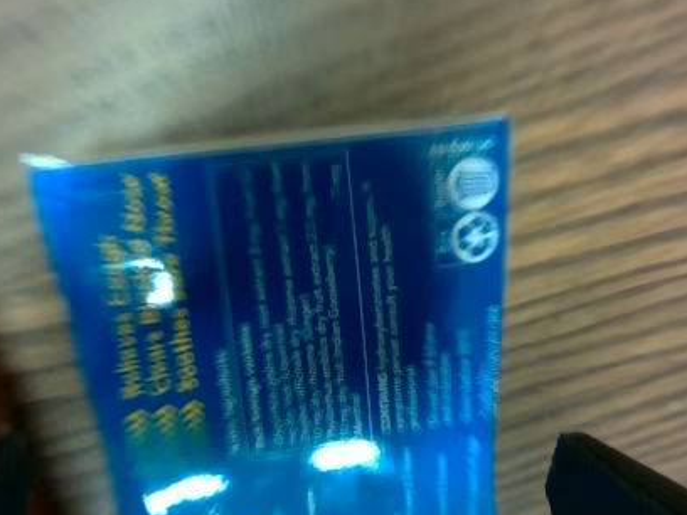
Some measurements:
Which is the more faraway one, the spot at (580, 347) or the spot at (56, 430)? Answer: the spot at (580, 347)
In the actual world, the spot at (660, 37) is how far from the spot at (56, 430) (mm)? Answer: 168 mm
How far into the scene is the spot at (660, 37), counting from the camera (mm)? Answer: 131 mm
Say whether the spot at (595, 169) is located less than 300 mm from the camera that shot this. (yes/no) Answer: yes
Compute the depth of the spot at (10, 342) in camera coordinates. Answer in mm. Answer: 119 mm
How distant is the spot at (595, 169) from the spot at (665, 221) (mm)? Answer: 24 mm
